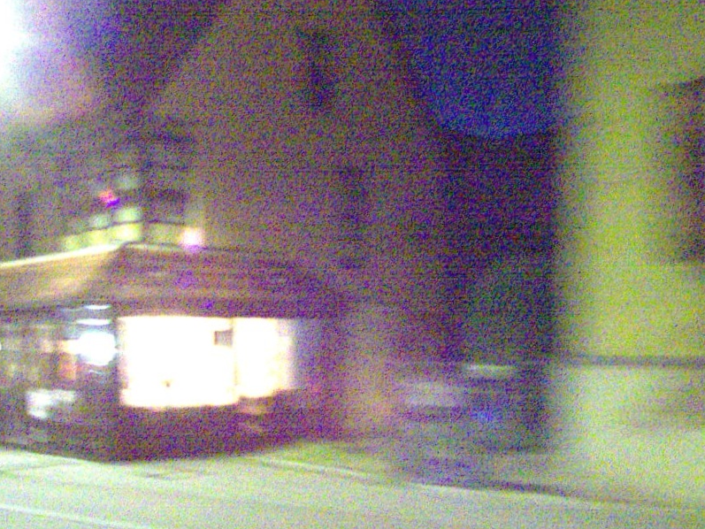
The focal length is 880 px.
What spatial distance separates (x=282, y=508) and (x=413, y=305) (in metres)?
13.3

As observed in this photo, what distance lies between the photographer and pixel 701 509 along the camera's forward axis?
7608mm

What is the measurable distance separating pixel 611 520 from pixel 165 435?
7946mm

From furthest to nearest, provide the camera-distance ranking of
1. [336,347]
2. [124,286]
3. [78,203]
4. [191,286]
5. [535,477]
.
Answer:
[78,203], [336,347], [191,286], [124,286], [535,477]

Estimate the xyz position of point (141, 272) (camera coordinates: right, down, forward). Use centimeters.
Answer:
(-342, 13, 1406)

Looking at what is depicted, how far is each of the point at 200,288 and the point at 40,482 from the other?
4375mm

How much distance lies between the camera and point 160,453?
1359 cm

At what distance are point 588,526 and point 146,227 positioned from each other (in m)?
10.9

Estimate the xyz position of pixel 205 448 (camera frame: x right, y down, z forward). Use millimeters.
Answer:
(-2439, 2961, 14249)

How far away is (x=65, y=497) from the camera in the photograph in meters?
9.95

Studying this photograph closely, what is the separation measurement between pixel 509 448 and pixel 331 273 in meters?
8.31

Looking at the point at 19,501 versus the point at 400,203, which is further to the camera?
the point at 400,203

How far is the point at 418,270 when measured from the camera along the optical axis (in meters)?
22.1

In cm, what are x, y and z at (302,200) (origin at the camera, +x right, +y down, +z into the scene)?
(-112, -131, 1915)

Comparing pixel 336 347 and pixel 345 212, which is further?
pixel 345 212

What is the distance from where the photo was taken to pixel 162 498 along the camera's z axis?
383 inches

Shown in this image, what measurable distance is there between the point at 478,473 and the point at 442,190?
14584 millimetres

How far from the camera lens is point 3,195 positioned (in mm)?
22771

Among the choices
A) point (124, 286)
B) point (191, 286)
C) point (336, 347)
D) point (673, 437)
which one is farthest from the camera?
point (336, 347)

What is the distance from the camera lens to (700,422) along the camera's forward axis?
25.2ft

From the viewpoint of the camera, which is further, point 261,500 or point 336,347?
point 336,347

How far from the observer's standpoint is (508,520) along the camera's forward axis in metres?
7.81

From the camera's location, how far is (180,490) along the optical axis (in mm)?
10407
